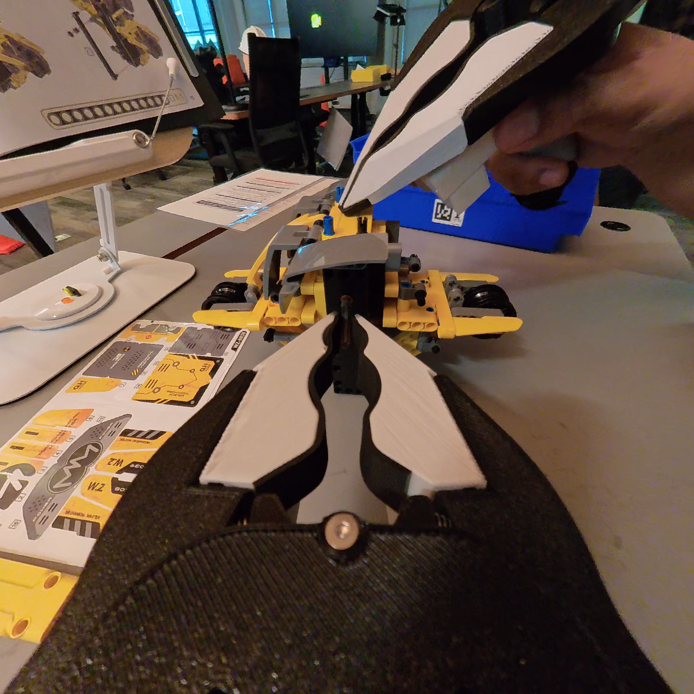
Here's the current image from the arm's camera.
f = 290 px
The spot at 110,76 is how far from the camera?
Answer: 22.6 centimetres
The spot at 312,275 is how far from the camera?
Answer: 15.4 centimetres
The spot at 591,532 is how far from the camera?
Answer: 15.3 centimetres
The spot at 384,480 is how far from the camera?
Answer: 7.1 centimetres
The spot at 97,443 is how far from the camera?
Answer: 20.1 centimetres
The spot at 84,638 is how far from the camera?
Answer: 4.3 centimetres
Distance of the spot at 135,126 from the lens?
Answer: 24.2 centimetres
Estimate the distance that separates the spot at 384,480 and the spot at 135,126.
Answer: 33.2 centimetres
